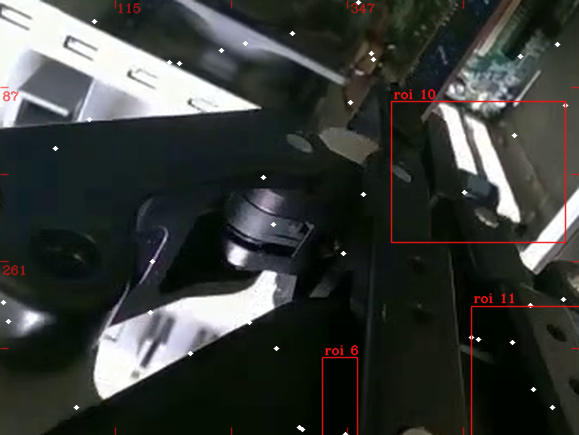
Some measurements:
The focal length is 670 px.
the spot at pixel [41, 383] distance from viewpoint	72 mm
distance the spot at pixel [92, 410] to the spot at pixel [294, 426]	20 mm
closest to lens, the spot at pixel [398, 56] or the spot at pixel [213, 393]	The spot at pixel [213, 393]
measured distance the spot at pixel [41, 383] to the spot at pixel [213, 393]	17 mm
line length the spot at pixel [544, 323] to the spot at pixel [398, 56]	313 mm
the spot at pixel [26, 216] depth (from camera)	76 mm
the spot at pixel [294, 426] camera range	73 mm
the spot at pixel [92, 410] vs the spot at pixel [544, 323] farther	The spot at pixel [544, 323]
